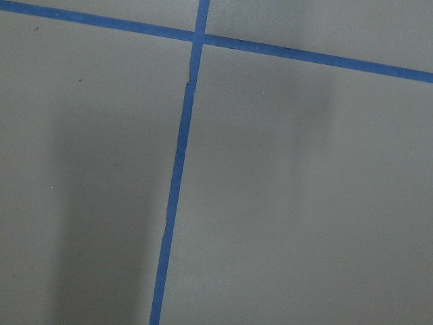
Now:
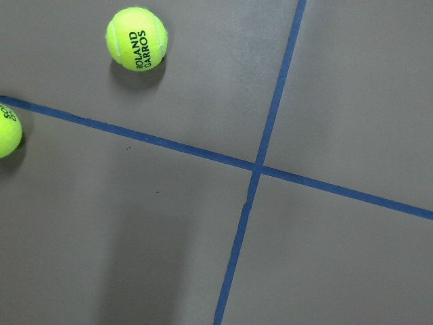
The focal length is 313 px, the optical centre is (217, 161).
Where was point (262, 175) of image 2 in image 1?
[204, 45]
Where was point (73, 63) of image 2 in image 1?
out of view
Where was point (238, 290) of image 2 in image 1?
[190, 184]
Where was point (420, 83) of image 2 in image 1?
out of view
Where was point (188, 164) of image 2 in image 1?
[112, 41]
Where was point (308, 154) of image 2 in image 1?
[258, 13]
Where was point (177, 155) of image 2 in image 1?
[98, 31]
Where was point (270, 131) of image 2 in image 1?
out of view
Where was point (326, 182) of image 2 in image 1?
[282, 46]
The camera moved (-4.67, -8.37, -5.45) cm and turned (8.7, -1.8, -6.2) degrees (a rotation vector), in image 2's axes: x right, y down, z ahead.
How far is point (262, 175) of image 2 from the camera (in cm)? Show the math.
Match in image 1: (204, 45)
Lens distortion: small
Without the rotation = (204, 45) rotated by (-8.7, 1.8, 6.2) degrees = (224, 96)
Disparity in y = 96 − 175 = -79 px
Pixels from centre = 96 − 161 = -65 px
Depth = (focal length × move down − pixels from centre × move ahead) ÷ disparity = (313 × (-8.37) − (-65) × (-5.45)) ÷ (-79) = (-2619.81 − 354.25) ÷ (-79) = -2974.06 ÷ (-79) = 37.6 cm
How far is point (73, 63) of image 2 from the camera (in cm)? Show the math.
Match in image 1: out of view, so can't triangulate
Estimated depth ≈ 39.3 cm
